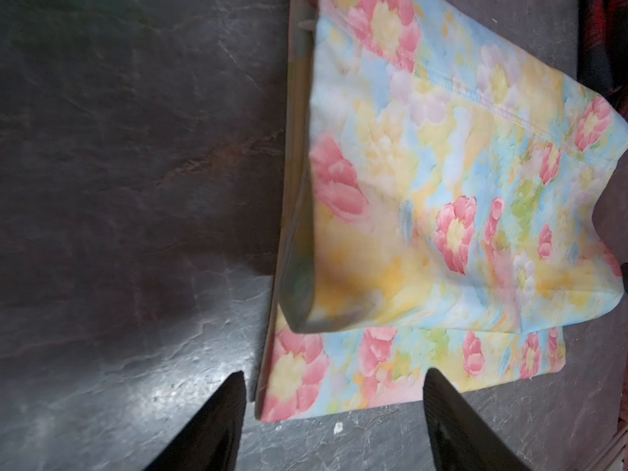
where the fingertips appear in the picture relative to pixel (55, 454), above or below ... Above.
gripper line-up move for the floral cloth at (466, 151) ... Right: 8.5 centimeters, up: 5.6 centimeters.
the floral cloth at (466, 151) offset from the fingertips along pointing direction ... 10.8 centimeters.
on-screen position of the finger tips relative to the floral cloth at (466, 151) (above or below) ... Below.
